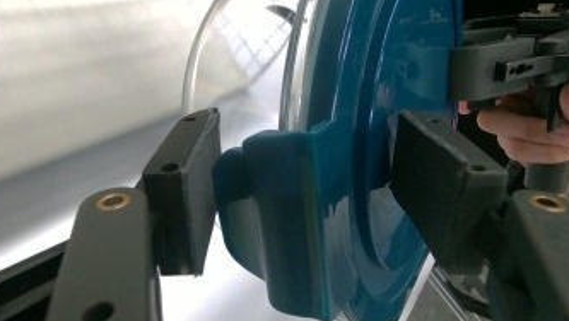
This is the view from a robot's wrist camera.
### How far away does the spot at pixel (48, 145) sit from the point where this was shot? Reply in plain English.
It's roughly 266 mm from the lens.

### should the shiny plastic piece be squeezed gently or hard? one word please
gently

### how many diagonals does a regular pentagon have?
five diagonals

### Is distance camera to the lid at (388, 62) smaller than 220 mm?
yes

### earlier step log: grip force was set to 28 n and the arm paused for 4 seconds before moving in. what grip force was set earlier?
28 n

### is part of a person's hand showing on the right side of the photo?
yes, some fingers are visible

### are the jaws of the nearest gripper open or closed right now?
they're open, with the jaws spread apart on either side of something.

